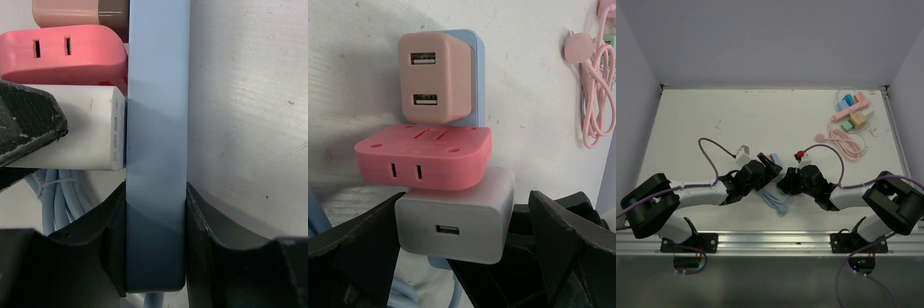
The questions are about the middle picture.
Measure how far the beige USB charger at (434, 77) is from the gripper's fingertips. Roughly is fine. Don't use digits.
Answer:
seven centimetres
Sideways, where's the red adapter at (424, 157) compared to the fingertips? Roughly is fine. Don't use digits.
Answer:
two centimetres to the left
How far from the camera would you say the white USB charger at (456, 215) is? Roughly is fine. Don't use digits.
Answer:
eleven centimetres
